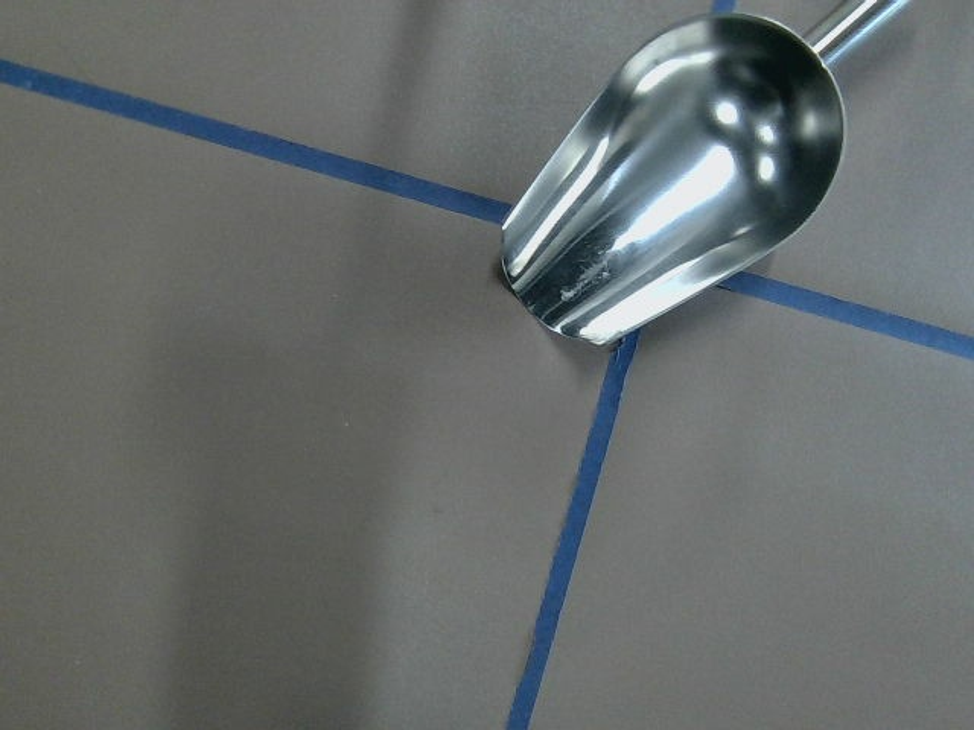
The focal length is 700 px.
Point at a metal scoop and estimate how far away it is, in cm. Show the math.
Pixel: (705, 152)
Endpoints: (615, 76), (802, 223)
Apparent size = √((802 - 615)² + (223 - 76)²) = 238 px
Actual size ≈ 9.8 cm
Distance from the camera = focal length · actual size / apparent size = 700 · 9.8 / 238 = 28.8 cm
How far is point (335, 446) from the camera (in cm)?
32.3
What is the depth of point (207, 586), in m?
0.32
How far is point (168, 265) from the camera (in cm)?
31.7
